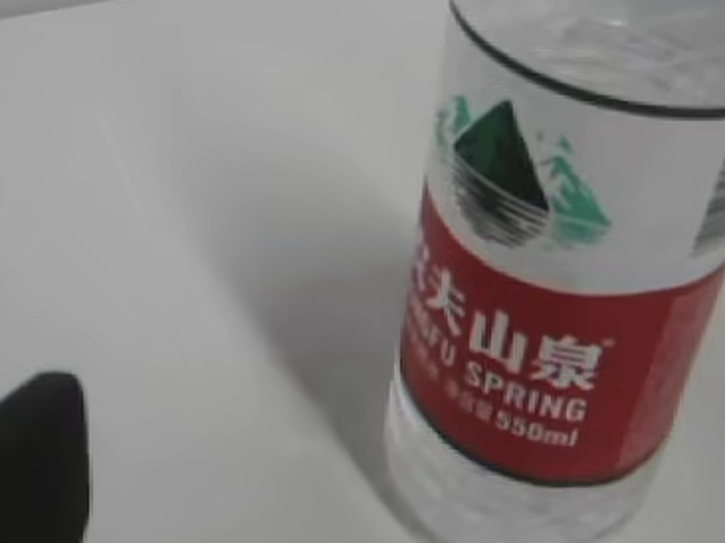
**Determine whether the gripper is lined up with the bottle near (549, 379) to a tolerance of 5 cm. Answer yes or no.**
yes

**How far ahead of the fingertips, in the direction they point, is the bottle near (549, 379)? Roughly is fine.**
roughly 5 cm

